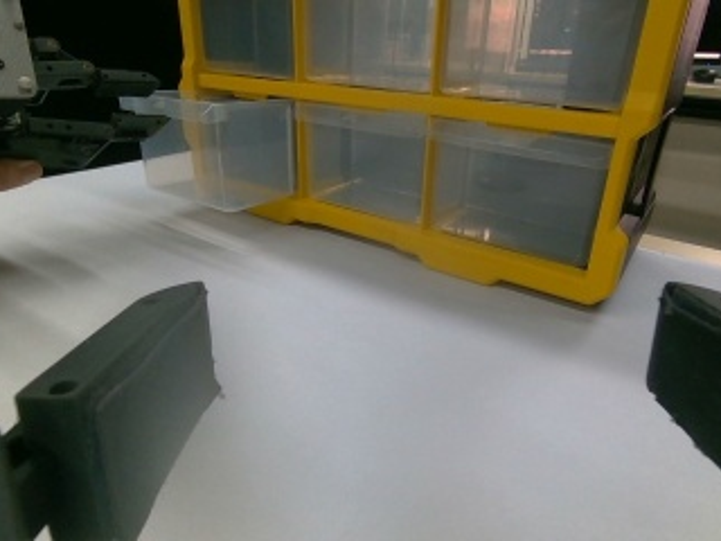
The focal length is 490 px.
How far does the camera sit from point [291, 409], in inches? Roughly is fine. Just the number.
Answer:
9
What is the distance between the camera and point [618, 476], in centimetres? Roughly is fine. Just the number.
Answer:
19
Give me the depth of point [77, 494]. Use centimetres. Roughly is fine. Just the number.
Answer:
6
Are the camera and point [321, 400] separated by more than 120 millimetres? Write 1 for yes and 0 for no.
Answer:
1
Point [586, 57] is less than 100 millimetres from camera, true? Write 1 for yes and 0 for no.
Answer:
0
